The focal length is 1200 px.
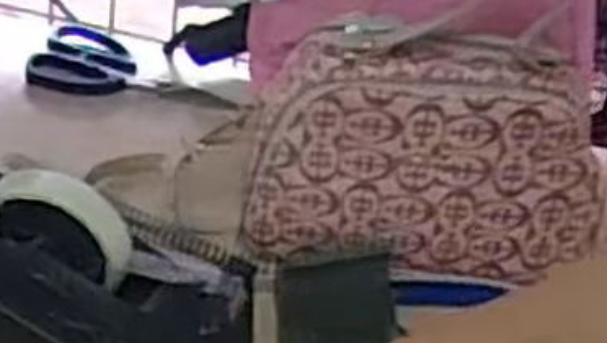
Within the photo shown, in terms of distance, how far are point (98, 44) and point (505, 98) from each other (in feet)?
1.41

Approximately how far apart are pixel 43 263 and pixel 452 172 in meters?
0.27

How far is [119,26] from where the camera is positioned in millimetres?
1102

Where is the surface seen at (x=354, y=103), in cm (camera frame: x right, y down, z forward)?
(3.1, -4.1, 73.6)

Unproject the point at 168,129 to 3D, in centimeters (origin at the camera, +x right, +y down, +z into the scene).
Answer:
(-10.7, -3.3, 95.2)

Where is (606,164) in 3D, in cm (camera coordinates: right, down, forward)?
(26.0, -0.6, 105.5)

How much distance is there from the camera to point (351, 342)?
0.76 m

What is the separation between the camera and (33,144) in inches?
36.91

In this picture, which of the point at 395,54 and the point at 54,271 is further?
the point at 395,54

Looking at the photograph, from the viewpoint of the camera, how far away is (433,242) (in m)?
0.80

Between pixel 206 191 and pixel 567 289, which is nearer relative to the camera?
pixel 567 289

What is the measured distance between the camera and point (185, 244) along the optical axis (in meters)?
0.85

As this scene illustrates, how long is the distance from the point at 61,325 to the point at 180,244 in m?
0.20

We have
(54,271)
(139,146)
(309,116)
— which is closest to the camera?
(54,271)

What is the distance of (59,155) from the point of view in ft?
3.07

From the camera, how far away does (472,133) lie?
2.453 feet

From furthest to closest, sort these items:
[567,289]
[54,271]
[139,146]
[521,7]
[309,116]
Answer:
1. [139,146]
2. [521,7]
3. [309,116]
4. [54,271]
5. [567,289]

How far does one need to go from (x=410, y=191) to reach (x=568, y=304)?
363 mm

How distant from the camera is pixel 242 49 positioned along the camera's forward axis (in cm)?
101.8

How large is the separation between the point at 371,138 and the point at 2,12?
0.48 meters

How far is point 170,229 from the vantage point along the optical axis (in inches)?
33.20

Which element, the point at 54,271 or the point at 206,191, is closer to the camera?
the point at 54,271

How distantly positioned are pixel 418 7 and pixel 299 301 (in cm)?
23.8
